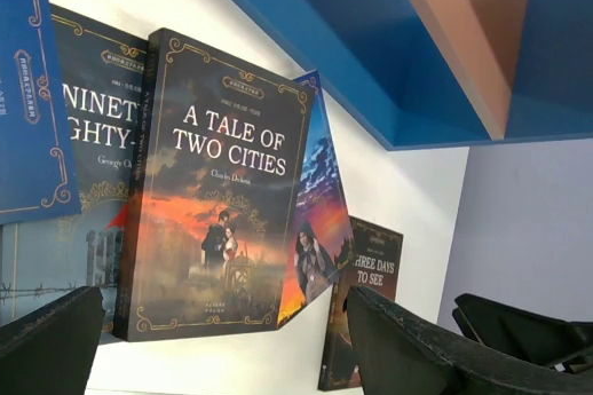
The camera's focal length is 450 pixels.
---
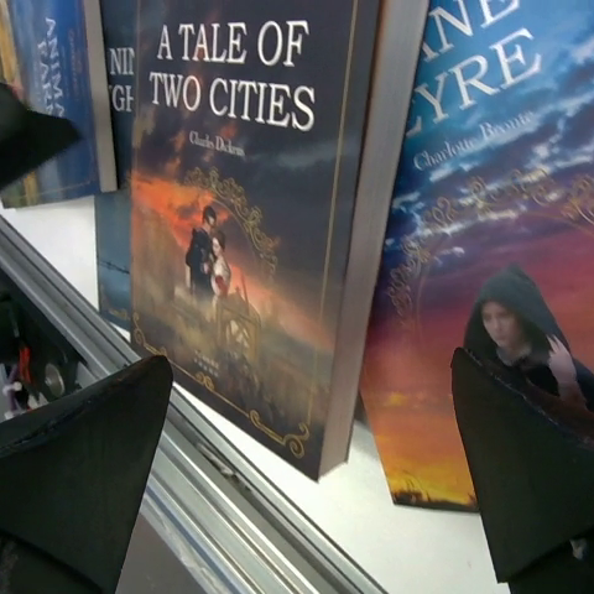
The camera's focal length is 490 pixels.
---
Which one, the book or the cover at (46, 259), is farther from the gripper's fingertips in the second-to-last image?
the book
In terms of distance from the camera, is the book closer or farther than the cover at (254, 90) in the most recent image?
farther
